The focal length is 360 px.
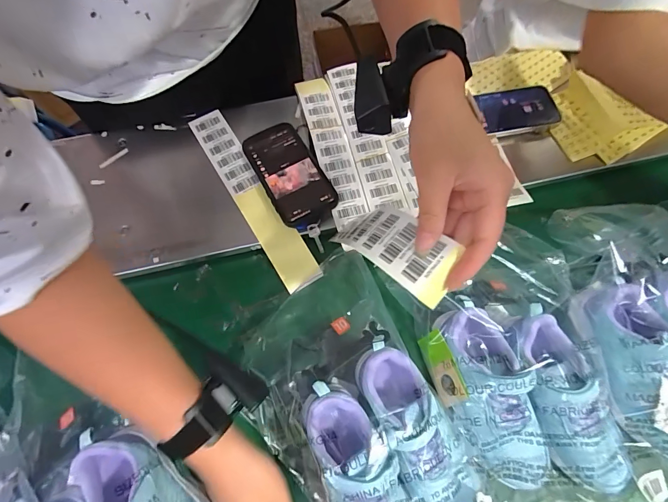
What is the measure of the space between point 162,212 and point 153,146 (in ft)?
0.567

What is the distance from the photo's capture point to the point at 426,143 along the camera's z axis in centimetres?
25.9

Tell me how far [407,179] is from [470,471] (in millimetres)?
350

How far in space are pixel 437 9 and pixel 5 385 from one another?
0.578 metres

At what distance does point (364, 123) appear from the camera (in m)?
0.303

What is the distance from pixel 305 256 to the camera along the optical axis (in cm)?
48.1

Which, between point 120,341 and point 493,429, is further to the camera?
point 493,429

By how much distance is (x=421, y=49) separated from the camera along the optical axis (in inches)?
10.82

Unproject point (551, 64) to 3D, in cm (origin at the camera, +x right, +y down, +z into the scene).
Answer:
(34.8, -29.8, 57.8)

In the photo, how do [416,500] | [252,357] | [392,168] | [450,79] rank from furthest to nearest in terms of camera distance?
[392,168]
[252,357]
[416,500]
[450,79]

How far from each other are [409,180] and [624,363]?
32.3 cm

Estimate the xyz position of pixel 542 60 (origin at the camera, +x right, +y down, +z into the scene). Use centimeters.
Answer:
(33.6, -30.6, 58.2)

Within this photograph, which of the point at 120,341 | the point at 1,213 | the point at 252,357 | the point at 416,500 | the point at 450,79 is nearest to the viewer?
the point at 1,213

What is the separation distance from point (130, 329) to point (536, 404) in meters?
0.412

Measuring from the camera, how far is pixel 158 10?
25.8 centimetres

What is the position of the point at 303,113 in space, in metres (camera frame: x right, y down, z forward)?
(-0.047, -0.211, 0.557)

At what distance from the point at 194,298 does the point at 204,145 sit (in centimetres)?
22.8

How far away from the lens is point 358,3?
1.502m

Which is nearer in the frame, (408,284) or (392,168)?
(408,284)

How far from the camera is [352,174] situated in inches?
20.15

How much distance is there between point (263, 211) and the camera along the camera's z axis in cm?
49.4

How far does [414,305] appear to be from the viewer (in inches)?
16.84

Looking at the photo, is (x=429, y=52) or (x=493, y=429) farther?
(x=493, y=429)
